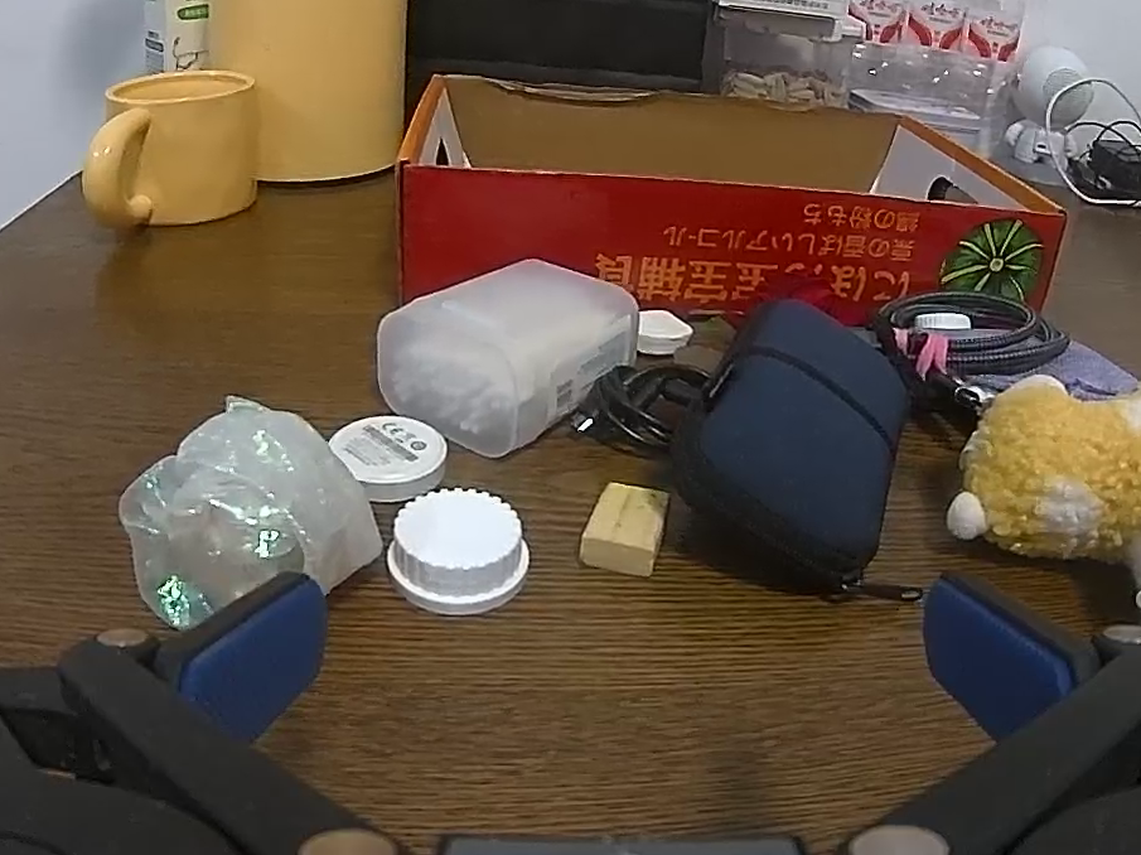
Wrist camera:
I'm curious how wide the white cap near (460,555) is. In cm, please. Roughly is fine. The true width of the white cap near (460,555) is 4 centimeters.
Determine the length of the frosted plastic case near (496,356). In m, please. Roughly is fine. The object referred to as the frosted plastic case near (496,356) is roughly 0.10 meters long.
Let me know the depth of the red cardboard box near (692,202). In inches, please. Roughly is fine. From the lens, the red cardboard box near (692,202) is about 16 inches away.
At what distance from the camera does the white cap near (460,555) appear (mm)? The white cap near (460,555) sits 254 millimeters from the camera.
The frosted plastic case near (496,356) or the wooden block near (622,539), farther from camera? As for the frosted plastic case near (496,356) and the wooden block near (622,539), the farther away is the frosted plastic case.
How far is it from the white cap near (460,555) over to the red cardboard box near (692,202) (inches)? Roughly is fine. A string stretched from the white cap near (460,555) to the red cardboard box near (692,202) would measure 9 inches.
